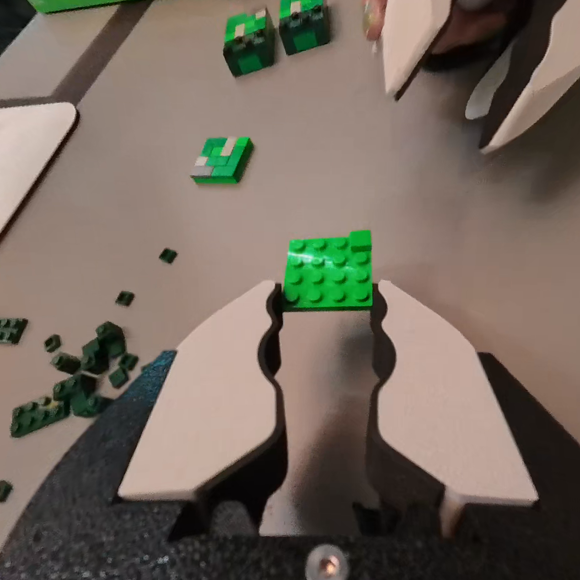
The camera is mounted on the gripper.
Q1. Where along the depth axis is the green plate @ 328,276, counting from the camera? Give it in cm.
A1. About 13.4 centimeters.

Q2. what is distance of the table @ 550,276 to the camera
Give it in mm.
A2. About 145 millimeters.

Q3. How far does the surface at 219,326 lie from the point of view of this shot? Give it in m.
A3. About 0.103 meters.

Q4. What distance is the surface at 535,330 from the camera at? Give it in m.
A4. About 0.137 meters.

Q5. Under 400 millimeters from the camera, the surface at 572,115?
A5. Yes.

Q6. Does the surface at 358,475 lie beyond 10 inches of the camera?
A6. No.

